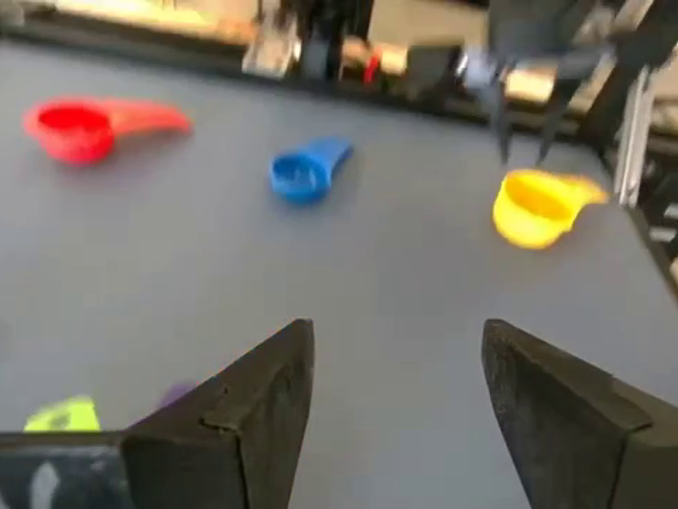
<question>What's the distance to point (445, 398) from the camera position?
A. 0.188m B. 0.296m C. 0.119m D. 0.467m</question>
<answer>B. 0.296m</answer>
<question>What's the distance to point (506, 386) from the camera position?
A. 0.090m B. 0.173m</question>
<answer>A. 0.090m</answer>
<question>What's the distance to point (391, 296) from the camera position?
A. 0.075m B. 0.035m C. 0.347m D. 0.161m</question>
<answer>C. 0.347m</answer>
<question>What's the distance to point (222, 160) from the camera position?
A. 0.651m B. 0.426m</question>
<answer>B. 0.426m</answer>
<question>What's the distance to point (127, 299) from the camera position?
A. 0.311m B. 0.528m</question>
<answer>A. 0.311m</answer>
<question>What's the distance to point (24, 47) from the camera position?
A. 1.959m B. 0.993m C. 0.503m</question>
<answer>C. 0.503m</answer>
